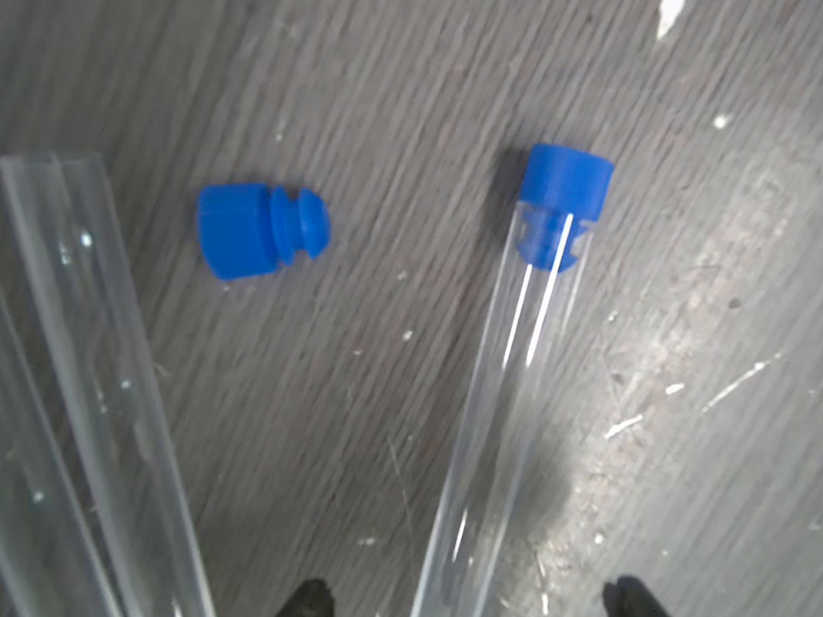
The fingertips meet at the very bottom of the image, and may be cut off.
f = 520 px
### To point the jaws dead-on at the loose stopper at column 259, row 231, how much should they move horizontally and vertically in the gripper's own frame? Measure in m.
left by 0.033, up by 0.061

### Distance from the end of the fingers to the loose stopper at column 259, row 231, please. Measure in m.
0.074

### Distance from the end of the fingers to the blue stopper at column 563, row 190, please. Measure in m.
0.075

